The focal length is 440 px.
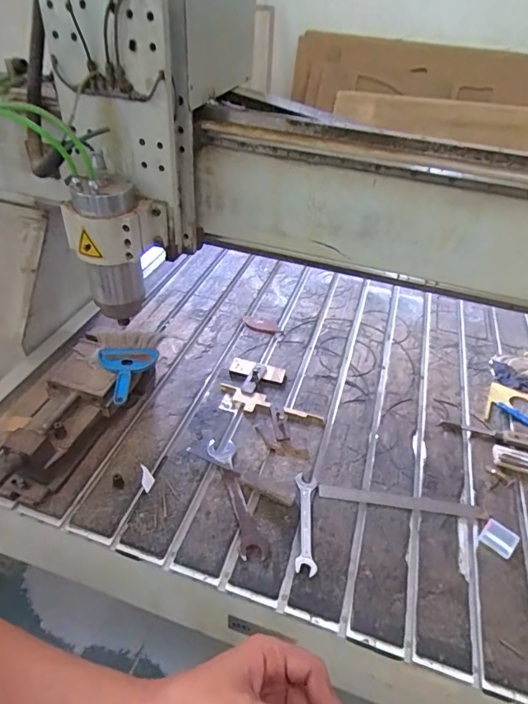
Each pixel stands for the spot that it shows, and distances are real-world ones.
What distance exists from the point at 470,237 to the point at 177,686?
768 millimetres

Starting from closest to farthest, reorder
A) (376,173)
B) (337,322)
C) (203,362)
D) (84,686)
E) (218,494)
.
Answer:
(84,686) → (376,173) → (218,494) → (203,362) → (337,322)

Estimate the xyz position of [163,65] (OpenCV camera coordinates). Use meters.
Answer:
(-0.151, -0.429, 0.663)

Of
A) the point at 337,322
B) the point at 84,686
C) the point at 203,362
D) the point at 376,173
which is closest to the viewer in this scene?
the point at 84,686

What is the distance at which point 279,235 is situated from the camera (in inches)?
35.30

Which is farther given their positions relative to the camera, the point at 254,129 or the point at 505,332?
the point at 505,332

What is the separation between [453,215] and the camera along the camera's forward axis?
0.754 m

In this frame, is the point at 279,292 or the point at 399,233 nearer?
the point at 399,233

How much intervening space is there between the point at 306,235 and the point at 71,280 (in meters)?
0.630

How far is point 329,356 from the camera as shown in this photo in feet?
3.857

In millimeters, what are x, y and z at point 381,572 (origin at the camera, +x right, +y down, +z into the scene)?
(200, 373, 749)

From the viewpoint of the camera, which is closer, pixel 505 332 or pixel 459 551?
pixel 459 551

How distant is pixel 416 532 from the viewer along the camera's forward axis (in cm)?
81.2

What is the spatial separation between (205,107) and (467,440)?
86.3 centimetres

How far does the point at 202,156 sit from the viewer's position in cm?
83.9

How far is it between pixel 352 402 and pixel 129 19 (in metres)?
0.841

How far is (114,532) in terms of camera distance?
2.533 feet

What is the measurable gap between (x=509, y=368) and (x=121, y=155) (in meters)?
1.053

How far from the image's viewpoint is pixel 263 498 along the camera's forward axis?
83.6 centimetres

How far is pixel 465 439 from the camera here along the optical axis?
0.981 meters

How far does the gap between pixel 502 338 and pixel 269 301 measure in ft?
2.268

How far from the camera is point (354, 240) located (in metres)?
0.850

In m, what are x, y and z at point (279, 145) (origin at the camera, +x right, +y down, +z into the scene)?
(0.027, -0.372, 0.796)
